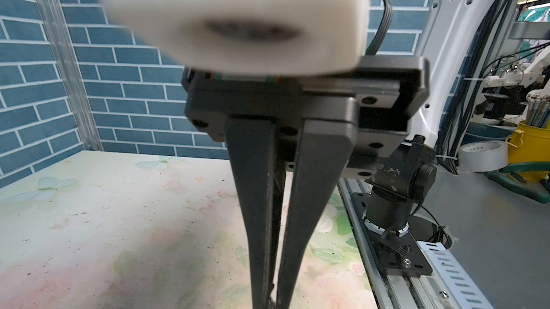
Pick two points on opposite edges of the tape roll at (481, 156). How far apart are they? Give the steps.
Physical span ≈ 7.7 cm
Edges: (481, 141), (484, 171)
Span in pixels = sqrt((484 - 481)^2 + (171 - 141)^2) = 30 px
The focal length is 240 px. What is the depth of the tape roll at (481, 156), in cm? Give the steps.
Depth = focal length * physical span / span in pixels = 240 * 7.7 / 30 = 61.6 cm
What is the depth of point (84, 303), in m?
0.279
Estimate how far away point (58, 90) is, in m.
0.628
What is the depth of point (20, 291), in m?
0.290
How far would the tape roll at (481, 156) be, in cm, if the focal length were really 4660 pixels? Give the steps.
Depth = focal length * physical span / span in pixels = 4660 * 7.7 / 30 = 1196.1 cm
